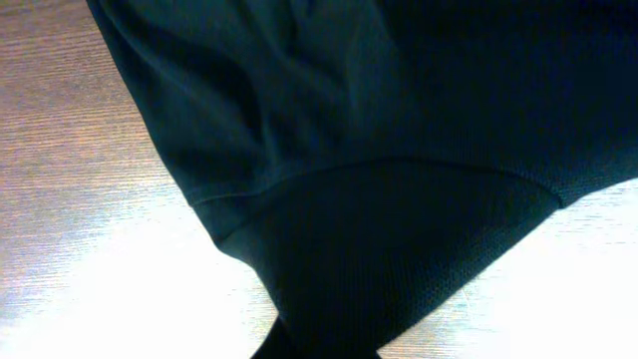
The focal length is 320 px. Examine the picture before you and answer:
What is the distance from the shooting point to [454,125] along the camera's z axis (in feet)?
0.532

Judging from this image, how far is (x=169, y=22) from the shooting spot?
0.175m

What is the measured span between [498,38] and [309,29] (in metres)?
0.094

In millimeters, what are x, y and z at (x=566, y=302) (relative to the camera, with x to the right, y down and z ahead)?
(153, 76, 198)

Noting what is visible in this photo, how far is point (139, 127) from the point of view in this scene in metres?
0.202

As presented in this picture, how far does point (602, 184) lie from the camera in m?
0.156

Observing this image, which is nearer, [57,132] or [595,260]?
[595,260]

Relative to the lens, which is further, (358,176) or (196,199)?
(196,199)

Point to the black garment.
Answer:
(379,199)

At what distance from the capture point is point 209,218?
203 millimetres

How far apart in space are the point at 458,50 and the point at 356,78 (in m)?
0.052

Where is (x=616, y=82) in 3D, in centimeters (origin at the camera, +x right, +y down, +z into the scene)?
(13.8, -4.6, 14.9)

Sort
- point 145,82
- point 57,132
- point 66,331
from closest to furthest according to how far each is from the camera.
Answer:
point 145,82 < point 57,132 < point 66,331

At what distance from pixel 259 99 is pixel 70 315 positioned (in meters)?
0.235

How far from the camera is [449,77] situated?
16.2cm

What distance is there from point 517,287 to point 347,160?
0.135 meters

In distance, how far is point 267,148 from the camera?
0.615 feet

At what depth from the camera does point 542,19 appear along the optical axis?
6.00 inches
